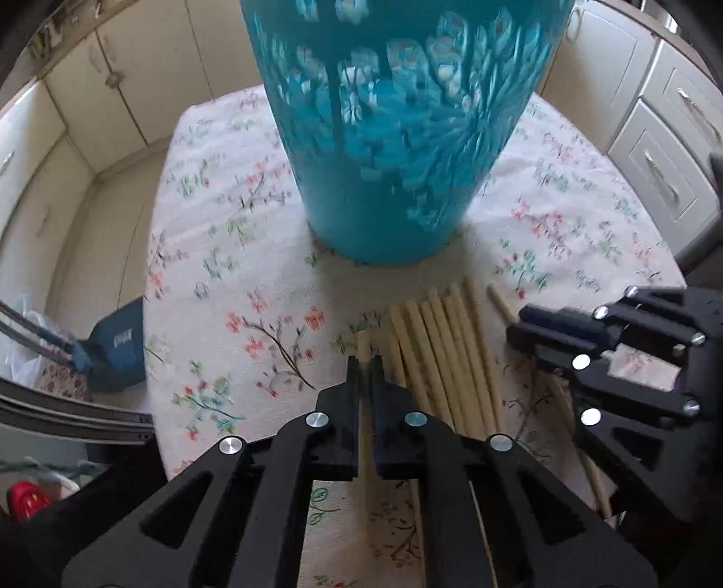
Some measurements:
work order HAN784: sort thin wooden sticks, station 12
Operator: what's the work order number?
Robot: it's HAN784
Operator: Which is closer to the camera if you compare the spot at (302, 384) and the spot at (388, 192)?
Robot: the spot at (388, 192)
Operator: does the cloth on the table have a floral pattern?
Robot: yes, it's printed with small flowers and sprigs.
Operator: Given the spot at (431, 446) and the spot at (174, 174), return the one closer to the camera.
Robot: the spot at (431, 446)
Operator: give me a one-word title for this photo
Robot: sticks
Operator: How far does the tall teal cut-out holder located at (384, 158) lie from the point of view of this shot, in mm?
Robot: around 83 mm
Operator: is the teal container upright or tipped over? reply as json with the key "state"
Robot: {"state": "upright"}
